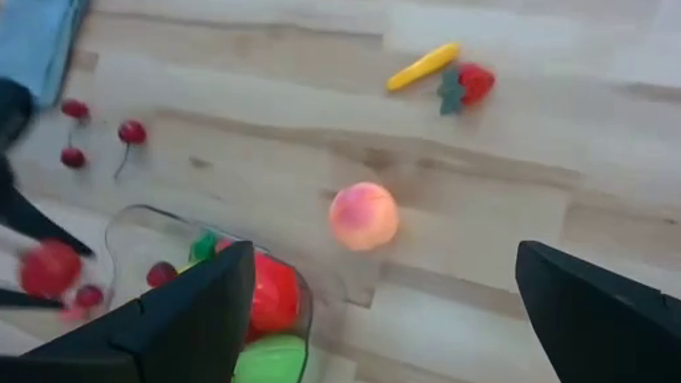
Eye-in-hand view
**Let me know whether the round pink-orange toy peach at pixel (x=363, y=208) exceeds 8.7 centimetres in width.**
No

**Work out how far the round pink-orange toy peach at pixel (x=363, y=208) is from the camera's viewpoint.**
Roughly 32.5 centimetres

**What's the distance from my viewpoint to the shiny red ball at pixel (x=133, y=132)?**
Roughly 43.1 centimetres

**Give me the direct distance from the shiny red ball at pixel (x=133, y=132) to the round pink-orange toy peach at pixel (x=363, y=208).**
Roughly 26.1 centimetres

